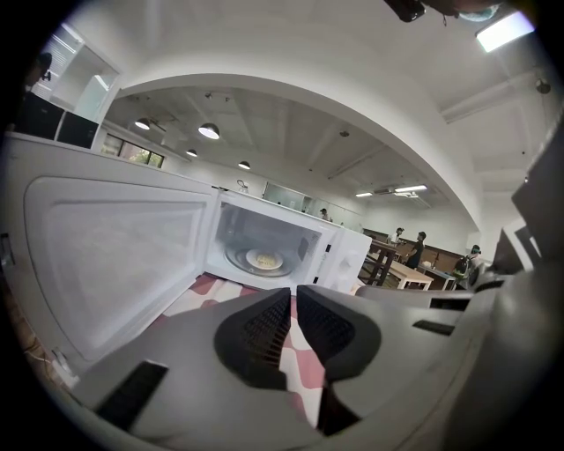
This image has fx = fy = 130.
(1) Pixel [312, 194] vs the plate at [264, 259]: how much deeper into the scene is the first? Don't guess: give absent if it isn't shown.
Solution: 3.8m
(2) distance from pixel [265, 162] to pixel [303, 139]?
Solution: 1.6m
